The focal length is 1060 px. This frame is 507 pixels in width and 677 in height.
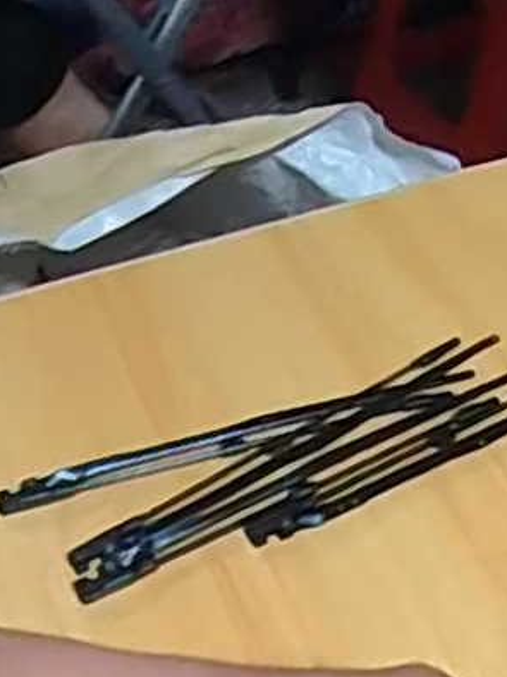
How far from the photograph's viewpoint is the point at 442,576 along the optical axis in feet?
1.236

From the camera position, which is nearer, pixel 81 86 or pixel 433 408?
pixel 433 408

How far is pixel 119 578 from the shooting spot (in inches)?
14.64

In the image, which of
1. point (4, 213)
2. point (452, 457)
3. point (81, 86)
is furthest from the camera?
point (81, 86)

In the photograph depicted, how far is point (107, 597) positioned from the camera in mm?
368

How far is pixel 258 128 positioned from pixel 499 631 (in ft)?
1.384

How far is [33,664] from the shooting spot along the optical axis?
29.3cm

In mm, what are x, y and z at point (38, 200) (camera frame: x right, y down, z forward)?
(-147, -95, 731)

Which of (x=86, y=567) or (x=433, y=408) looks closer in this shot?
(x=86, y=567)

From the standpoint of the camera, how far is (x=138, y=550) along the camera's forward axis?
37.7 centimetres

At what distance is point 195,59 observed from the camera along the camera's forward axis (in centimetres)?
169.3

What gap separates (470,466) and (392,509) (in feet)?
0.124

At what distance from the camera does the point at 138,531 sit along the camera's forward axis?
0.381 meters

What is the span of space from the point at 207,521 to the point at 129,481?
0.033 metres

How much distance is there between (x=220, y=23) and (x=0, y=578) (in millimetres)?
1385

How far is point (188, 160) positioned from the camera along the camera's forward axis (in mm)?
715

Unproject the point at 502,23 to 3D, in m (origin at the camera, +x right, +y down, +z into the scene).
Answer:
(0.332, -0.420, 1.362)

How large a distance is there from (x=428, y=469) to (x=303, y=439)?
0.162 feet

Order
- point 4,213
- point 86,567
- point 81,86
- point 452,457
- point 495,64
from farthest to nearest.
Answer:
point 495,64 > point 81,86 > point 4,213 > point 452,457 > point 86,567

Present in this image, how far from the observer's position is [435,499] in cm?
39.9

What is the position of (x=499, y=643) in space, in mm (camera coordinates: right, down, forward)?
(82, 101, 359)

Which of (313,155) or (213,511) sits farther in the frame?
(313,155)

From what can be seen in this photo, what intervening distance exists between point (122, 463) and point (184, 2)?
76.3cm
